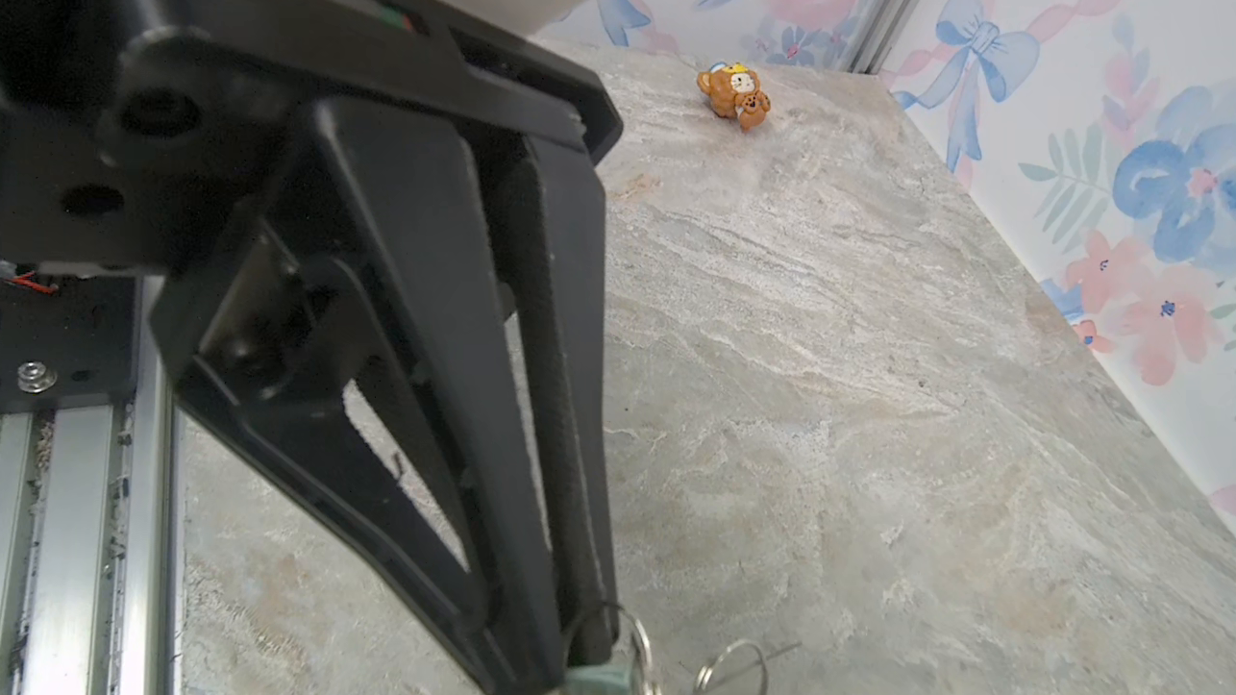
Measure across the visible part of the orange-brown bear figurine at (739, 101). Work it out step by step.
Real size ≈ 6.4 cm
Opposite edges: (717, 65), (754, 125)
Apparent size = √((754 - 717)² + (125 - 65)²) = 70 px
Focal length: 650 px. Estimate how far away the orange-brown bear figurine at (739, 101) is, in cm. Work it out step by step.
Depth = focal length × real size / apparent size = 650 × 6.4 / 70 = 59.4 cm
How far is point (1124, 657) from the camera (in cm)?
42.9
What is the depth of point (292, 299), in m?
0.107
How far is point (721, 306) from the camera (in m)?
0.494
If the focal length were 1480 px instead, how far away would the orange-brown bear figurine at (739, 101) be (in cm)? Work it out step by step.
Depth = focal length × real size / apparent size = 1480 × 6.4 / 70 = 135.3 cm
